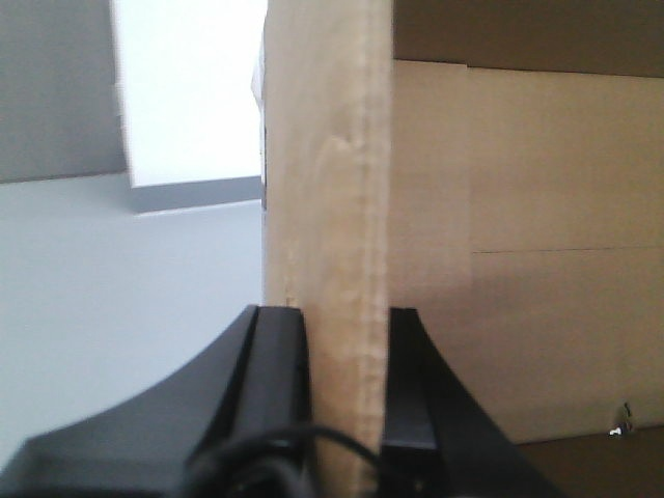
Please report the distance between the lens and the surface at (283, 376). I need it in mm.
~81 mm.
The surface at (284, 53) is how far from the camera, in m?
~0.157 m.
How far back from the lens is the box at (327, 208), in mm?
~85 mm.
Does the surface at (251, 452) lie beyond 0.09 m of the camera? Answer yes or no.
No.
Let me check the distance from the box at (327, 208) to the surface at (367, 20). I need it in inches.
~1.2 in.
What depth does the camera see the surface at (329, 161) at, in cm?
~8.3 cm.
